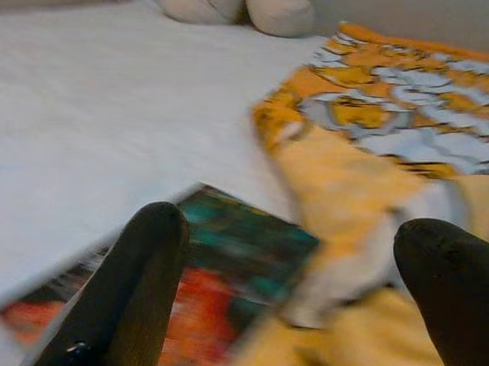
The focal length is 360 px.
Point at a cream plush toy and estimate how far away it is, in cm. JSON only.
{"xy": [283, 16], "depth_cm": 94.8}
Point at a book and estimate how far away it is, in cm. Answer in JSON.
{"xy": [248, 254], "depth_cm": 27.4}
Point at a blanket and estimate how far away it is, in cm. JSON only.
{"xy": [390, 130], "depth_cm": 50.1}
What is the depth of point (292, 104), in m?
0.547
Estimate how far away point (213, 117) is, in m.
0.512
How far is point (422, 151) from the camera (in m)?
0.459
